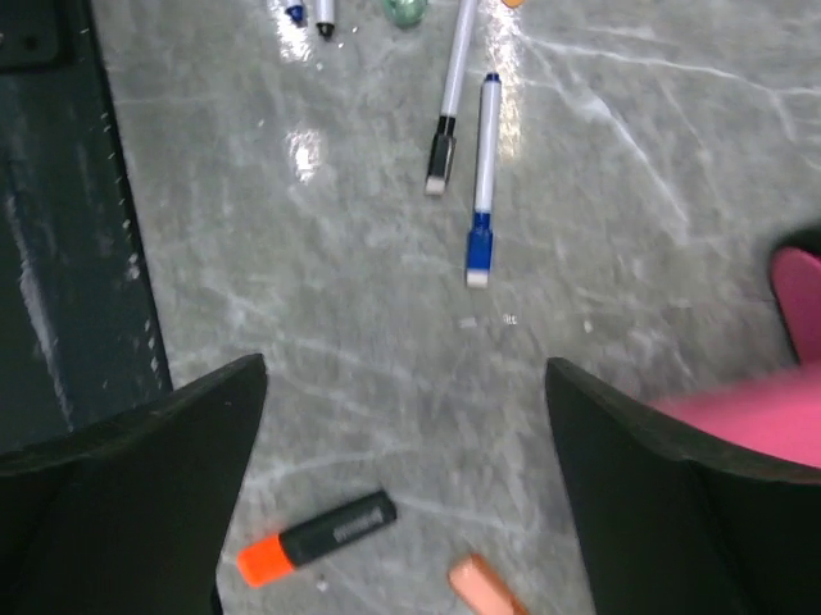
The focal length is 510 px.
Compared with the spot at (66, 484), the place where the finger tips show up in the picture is higher.
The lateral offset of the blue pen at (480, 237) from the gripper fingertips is 37mm right.
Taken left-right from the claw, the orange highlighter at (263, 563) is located 95mm left.
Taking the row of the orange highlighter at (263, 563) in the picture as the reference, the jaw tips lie above it.
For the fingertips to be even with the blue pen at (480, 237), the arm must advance 123mm.
